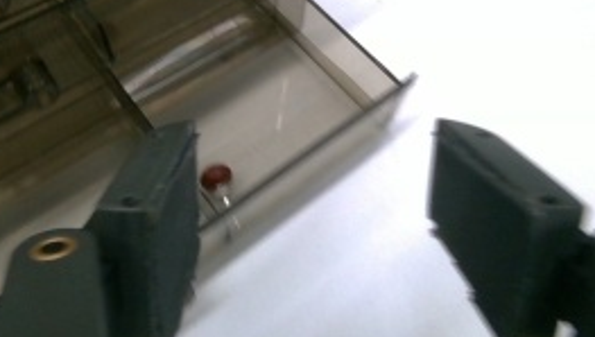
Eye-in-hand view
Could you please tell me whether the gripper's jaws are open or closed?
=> Open
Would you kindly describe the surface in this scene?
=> It is a plain, bright white surface.
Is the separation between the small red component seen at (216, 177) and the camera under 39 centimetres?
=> yep
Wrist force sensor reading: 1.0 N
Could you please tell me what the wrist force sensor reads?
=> 1.0 N
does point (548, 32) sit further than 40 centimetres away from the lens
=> nope
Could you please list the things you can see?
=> A clear divided tray, a small red-topped item, some dark items and black gripper jaws
